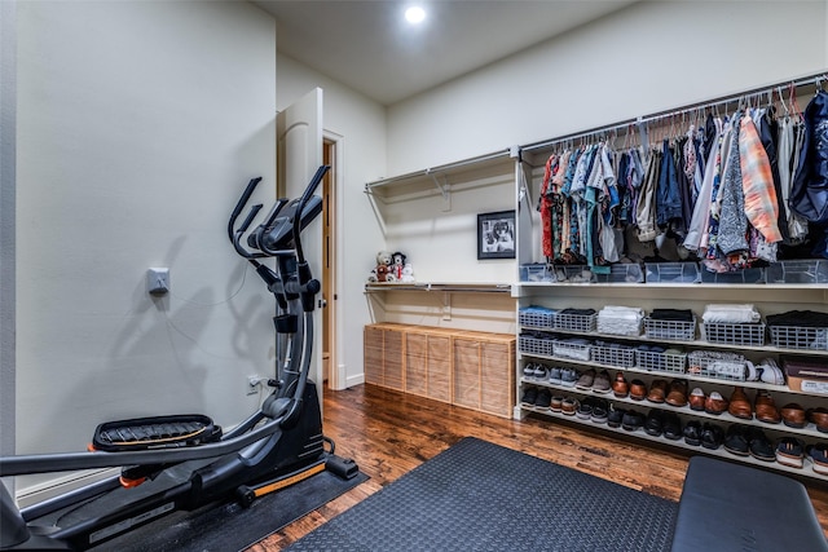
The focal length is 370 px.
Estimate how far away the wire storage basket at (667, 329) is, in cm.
233.6
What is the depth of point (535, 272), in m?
2.88
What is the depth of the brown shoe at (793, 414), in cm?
198.9
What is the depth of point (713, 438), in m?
2.23
